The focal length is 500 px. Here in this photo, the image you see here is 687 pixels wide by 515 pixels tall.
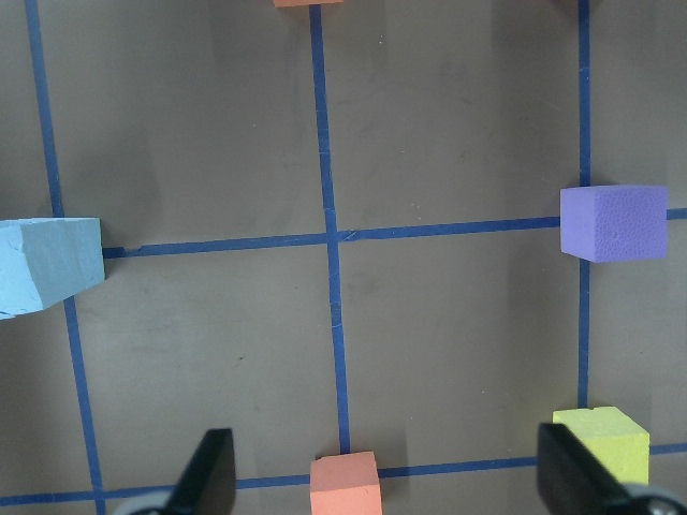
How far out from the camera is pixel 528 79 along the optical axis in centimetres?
44.2

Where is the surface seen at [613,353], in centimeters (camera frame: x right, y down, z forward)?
(25.7, 9.7, 48.2)

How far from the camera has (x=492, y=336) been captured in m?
0.47

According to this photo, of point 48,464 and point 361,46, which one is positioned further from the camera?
point 48,464

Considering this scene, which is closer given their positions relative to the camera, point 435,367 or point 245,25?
point 245,25

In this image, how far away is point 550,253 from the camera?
0.47 metres

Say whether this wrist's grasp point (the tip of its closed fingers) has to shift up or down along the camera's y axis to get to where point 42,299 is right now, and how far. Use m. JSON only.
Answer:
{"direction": "up", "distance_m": 0.028}

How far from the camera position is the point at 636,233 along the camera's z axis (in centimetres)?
40.1

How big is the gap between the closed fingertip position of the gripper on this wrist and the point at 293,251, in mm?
310

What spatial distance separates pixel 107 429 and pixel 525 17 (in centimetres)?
54.2

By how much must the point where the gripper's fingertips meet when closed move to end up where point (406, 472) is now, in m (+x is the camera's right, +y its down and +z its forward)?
(0.045, 0.157, 0.333)

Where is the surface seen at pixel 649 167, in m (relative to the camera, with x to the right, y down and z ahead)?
(0.277, -0.080, 0.457)

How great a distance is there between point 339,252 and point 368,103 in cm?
13.6

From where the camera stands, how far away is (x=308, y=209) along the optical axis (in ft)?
1.48

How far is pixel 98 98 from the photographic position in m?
0.43

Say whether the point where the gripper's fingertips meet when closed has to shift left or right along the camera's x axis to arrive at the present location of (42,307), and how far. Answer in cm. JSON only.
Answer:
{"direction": "left", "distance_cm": 22.7}

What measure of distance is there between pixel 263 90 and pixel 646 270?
1.294 feet

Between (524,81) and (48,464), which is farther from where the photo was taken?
(48,464)

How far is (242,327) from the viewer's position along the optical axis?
46.6 centimetres

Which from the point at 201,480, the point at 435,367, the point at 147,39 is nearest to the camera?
the point at 201,480

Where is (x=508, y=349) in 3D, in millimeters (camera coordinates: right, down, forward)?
(152, 92, 478)

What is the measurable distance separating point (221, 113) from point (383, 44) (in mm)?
154

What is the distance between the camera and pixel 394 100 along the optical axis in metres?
0.44

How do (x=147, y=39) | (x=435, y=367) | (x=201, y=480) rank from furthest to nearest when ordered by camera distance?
1. (x=435, y=367)
2. (x=147, y=39)
3. (x=201, y=480)

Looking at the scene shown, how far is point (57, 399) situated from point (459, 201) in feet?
1.39

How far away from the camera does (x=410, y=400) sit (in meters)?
0.48

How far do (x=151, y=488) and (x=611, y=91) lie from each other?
0.57 m
